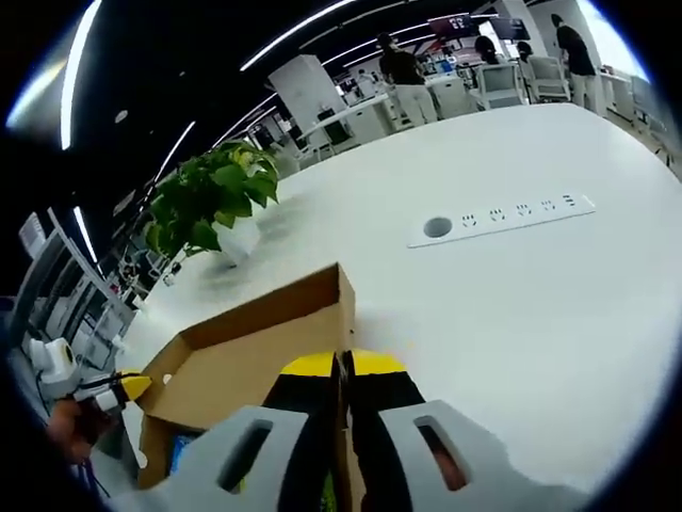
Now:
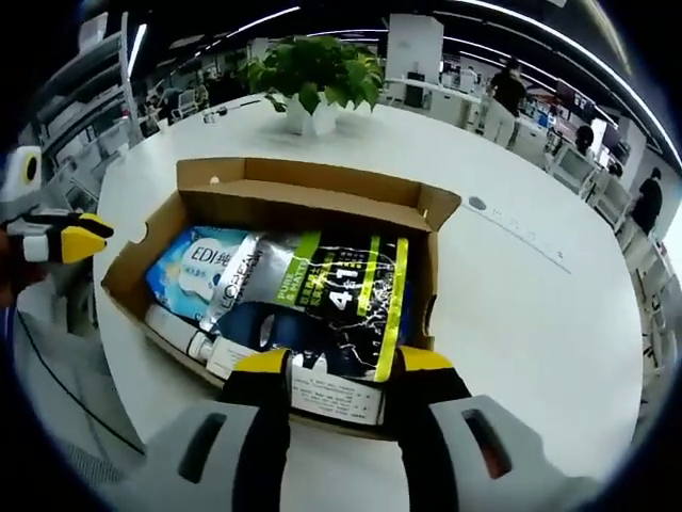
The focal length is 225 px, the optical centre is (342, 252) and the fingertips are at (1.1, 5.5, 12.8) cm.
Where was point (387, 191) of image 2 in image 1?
[303, 300]
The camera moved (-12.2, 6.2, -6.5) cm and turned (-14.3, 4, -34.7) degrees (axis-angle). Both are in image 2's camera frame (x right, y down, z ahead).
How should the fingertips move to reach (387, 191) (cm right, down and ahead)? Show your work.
Same point in image 1: (303, 300)
Lens distortion: small
Without the rotation = (303, 300) rotated by (14.3, -4, 34.7) degrees = (284, 211)
Parallax in x = 284 - 387 = -103 px
Pixels from centre = 284 - 342 = -58 px
Depth = (focal length * move right - pixels from centre * move ahead) / parallax = (225 * (-12.2) - (-58) * (-6.5)) / (-103) = (-2745 - 377) / (-103) = -3122 / (-103) = 30.3 cm
Right of the camera ~ 6.3 cm
Down from the camera ~ -8.5 cm
Offset = (right, down, depth) - fingertips = (6.3, -8.5, 30.3) - (1.1, 5.5, 12.8) = (5.2, -14.0, 17.5) cm
Would the fingertips close on that exact spot? no
